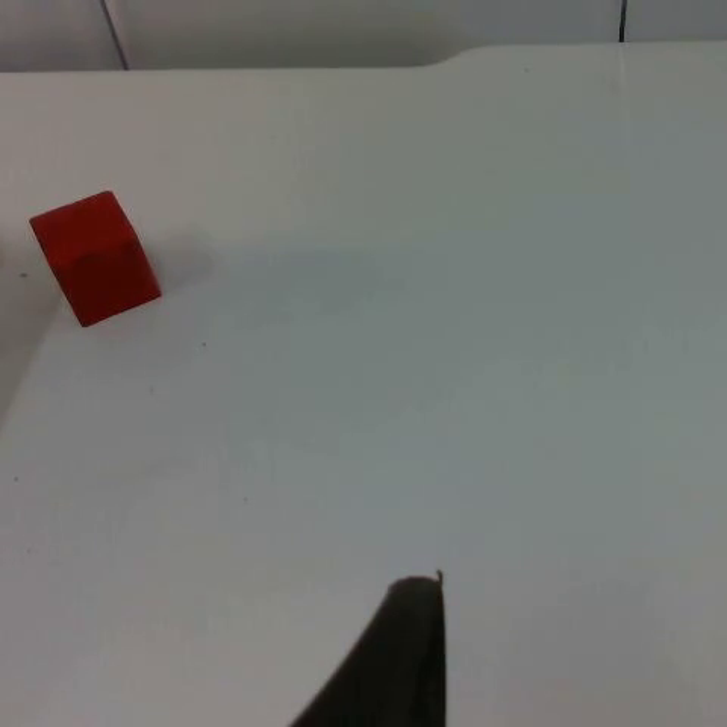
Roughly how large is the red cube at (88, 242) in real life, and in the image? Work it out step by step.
Physical size ≈ 6.7 cm
Endpoints: (71, 203), (120, 311)
Size in pixels = sqrt((120 - 71)^2 + (311 - 203)^2) = 119 px
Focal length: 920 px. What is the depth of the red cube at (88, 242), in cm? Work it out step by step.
Distance = focal length * physical size / size in pixels = 920 * 6.7 / 119 = 51.8 cm
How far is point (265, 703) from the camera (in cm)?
39.9
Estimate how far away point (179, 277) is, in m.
0.574
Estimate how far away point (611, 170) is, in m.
0.632
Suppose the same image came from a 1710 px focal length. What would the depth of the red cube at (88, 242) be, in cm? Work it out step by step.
Distance = focal length * physical size / size in pixels = 1710 * 6.7 / 119 = 96.3 cm
